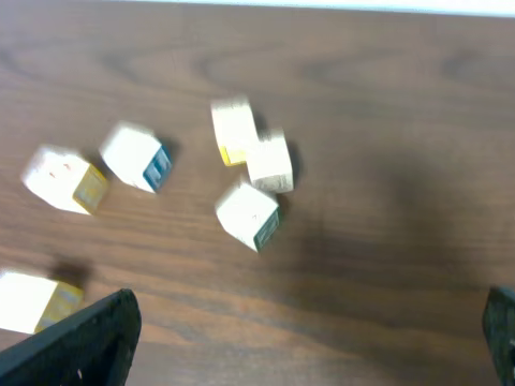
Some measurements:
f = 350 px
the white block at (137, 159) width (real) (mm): 40
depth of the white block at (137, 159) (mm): 249
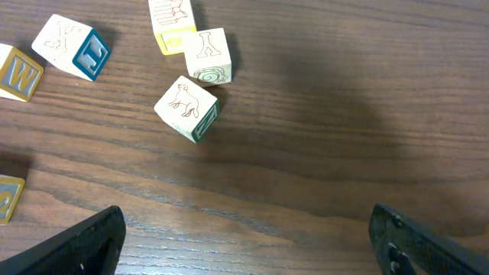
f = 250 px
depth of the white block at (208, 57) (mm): 167
